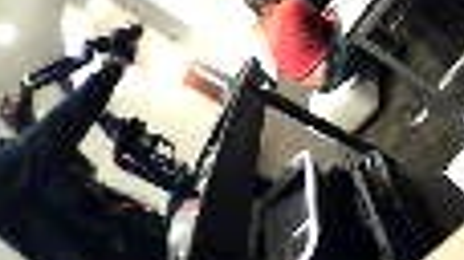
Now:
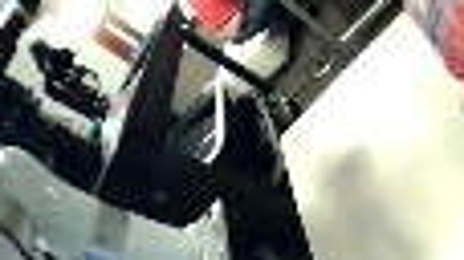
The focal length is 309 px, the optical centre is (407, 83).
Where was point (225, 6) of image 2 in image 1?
[309, 54]
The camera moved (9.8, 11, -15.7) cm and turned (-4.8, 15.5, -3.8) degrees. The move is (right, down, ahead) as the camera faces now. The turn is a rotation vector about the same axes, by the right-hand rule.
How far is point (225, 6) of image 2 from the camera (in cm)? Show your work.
Match in image 1: (309, 54)
Lens distortion: too large to triangulate
Depth by eye ≈ 170.0 cm
